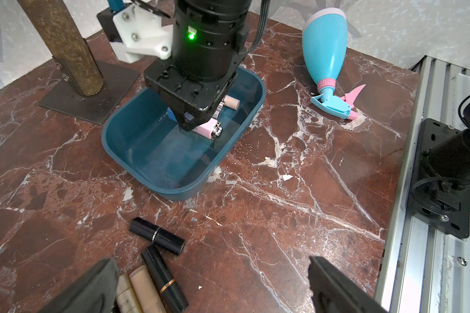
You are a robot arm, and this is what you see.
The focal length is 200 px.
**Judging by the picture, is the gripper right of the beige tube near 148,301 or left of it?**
right

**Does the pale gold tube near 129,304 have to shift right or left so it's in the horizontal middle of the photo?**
right

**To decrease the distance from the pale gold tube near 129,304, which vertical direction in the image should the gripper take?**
down

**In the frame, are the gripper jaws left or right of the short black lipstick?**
right

